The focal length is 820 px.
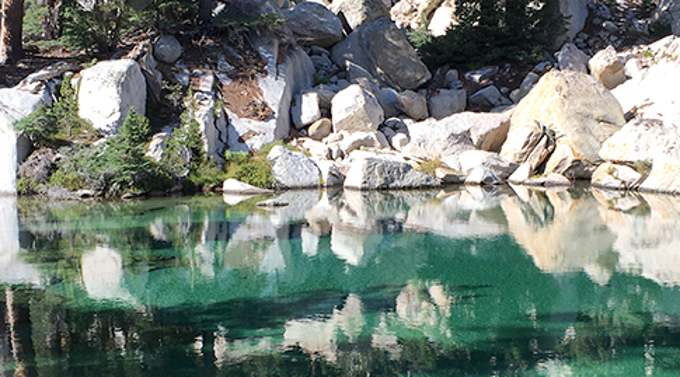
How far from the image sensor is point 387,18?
95.2 ft

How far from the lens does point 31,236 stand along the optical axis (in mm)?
14138

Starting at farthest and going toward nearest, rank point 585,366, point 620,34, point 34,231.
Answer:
point 620,34 → point 34,231 → point 585,366

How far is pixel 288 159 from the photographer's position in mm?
22113

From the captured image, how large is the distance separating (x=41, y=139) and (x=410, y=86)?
12424mm

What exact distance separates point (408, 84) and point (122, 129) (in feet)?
35.7

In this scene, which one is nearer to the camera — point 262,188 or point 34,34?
point 262,188

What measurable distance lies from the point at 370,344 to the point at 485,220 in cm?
856

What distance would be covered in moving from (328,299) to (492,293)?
77.7 inches

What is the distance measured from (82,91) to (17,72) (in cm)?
316

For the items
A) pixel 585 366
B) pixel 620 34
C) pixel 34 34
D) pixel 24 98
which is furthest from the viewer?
pixel 620 34

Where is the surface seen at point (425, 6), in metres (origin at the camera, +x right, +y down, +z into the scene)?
(3.37, -7.19, 33.07)

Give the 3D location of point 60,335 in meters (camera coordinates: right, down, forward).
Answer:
(-2.76, 1.45, 7.96)

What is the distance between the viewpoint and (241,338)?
314 inches

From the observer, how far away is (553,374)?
271 inches

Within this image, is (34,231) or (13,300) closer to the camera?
(13,300)

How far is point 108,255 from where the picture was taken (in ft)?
40.2

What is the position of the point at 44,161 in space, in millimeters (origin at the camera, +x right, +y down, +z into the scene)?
(-7630, -685, 20953)

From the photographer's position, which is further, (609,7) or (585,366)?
(609,7)

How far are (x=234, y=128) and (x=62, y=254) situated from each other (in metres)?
11.0

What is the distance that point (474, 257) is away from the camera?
12.1 metres

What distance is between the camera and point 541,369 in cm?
702

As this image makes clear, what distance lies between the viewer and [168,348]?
7577 millimetres
